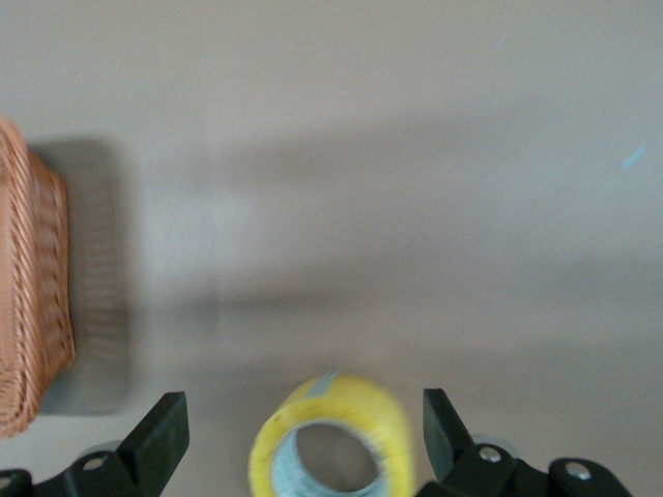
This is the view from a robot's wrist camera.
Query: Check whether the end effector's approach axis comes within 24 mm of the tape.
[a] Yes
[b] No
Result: [b]
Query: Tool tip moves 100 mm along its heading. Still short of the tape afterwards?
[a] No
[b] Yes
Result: [a]
